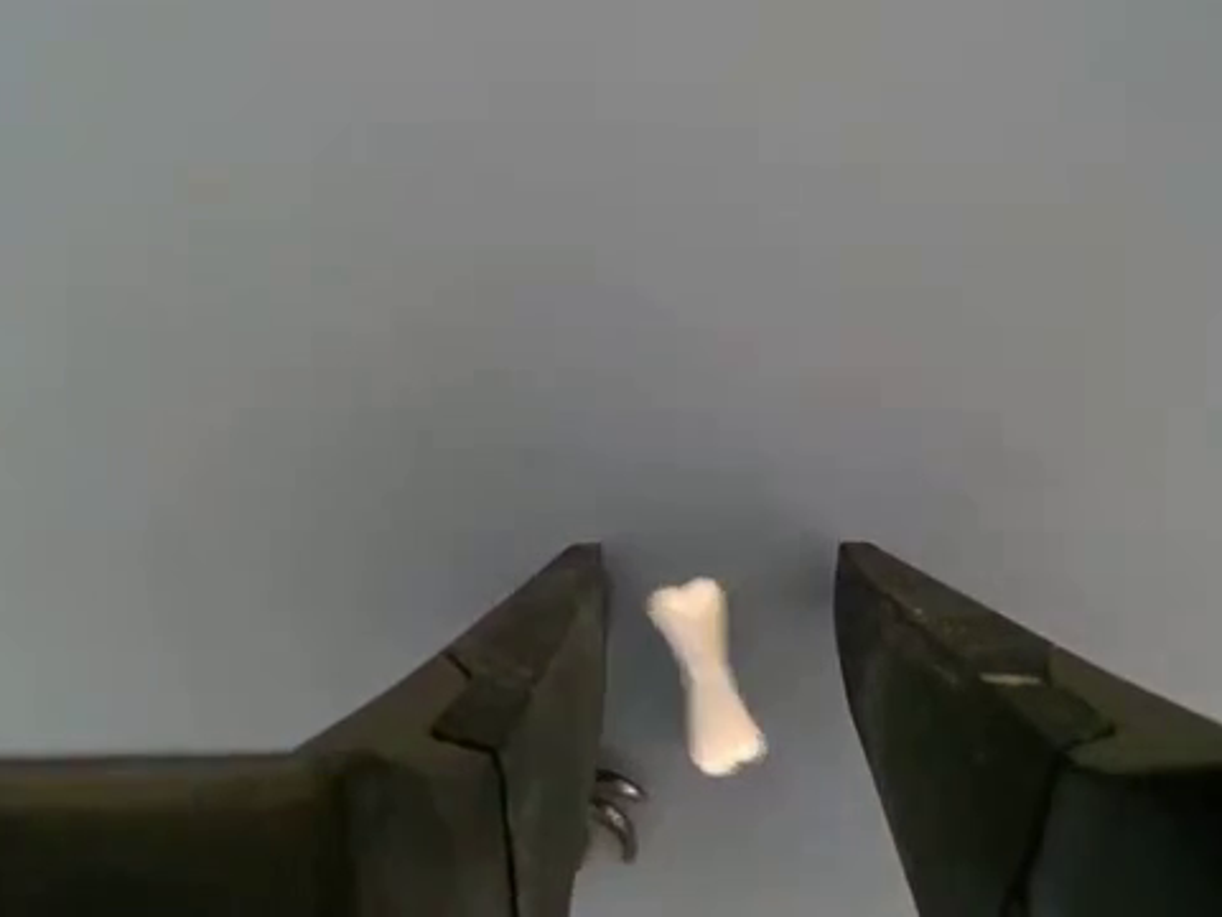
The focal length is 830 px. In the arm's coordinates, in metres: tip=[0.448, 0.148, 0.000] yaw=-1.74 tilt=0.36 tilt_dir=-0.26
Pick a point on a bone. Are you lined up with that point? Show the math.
Bone: pixel (709, 673)
Where the gripper would land: (715, 598)
Gap right in the picture ≈ -0.001 m
Gap up in the picture ≈ -0.009 m
Picture right, in the arm's axes = (cos(yaw), sin(yaw)) = (cos(-1.74), sin(-1.74)) = (-0.168, -0.986)
Picture up, in the arm's axes = (-sin(yaw), cos(yaw)) = (0.986, -0.168)
Move = gap right × picture right + gap up × picture up = -0.001 × (-0.168, -0.986) + (-0.009) × (0.986, -0.168) = (-0.009, 0.002) m
New position = tip + move = (0.448, 0.148) + (-0.009, 0.002) = (0.439, 0.150) m
Length of the move = √((-0.009)² + 0.002²) = 0.009 m
Lined up (within 0.02 m)? 0.009 < 0.02, so yes
